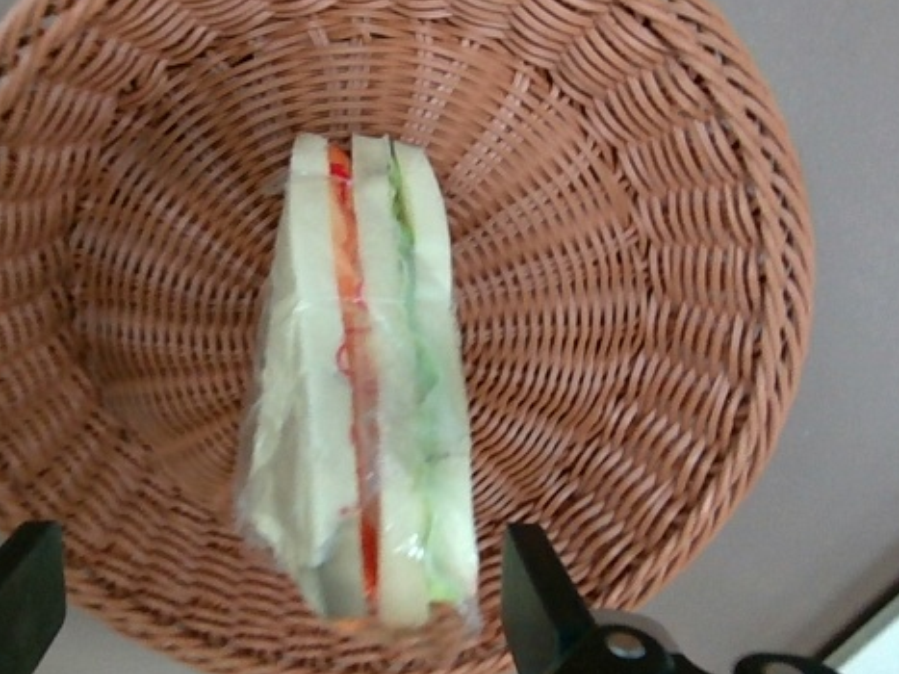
**Question:** Tell me which way, left or right, the TCP should go for the basket located at (447, 6).
**Answer:** Right

**Question:** Give the along-axis distance from the fingertip plane to the basket located at (447, 6). Use millimeters.
**Answer:** 100 mm

**Question:** How far is the basket located at (447, 6) from the tool's pointing line, up or down, in the wrist camera image? Use millimeters.
**Answer:** Up 131 mm

